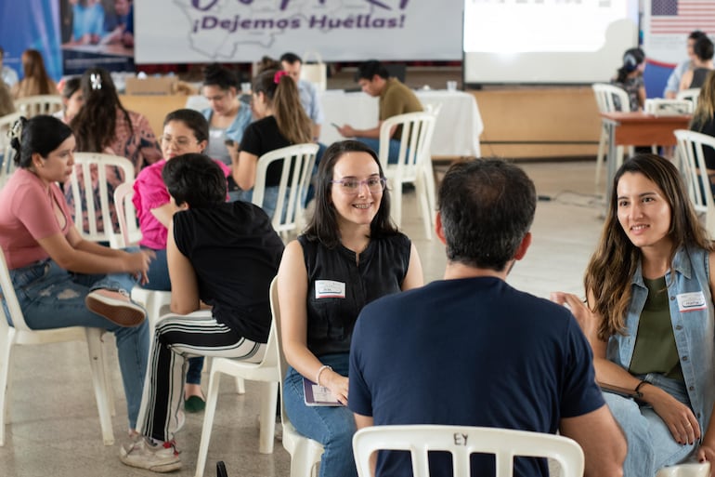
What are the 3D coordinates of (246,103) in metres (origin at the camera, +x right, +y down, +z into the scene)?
(-0.61, -0.74, 5.48)

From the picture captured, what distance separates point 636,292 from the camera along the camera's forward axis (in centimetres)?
232

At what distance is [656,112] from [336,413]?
5.00 m

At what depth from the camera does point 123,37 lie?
9664mm

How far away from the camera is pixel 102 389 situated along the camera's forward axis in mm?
3229

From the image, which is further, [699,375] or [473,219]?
[699,375]

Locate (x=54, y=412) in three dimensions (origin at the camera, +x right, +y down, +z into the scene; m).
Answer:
(-1.08, 0.62, 3.54)

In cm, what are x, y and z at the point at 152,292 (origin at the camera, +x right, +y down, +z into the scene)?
(-72, 19, 349)

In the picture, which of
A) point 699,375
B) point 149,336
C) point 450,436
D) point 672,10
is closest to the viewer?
point 450,436

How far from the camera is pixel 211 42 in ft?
32.0

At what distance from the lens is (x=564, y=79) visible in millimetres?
10211

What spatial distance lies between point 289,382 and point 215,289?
2.04 ft

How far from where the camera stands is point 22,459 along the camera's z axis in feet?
10.3

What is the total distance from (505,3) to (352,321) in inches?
322

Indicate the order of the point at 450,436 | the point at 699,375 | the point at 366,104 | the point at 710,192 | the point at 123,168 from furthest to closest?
the point at 366,104, the point at 710,192, the point at 123,168, the point at 699,375, the point at 450,436

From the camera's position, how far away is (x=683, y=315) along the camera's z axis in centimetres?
223

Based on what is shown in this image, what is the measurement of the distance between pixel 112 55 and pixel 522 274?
561cm

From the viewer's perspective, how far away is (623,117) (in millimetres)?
6594

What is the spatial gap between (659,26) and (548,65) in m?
1.15

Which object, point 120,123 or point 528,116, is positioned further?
point 528,116

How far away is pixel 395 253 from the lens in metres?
2.53

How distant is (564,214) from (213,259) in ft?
15.8
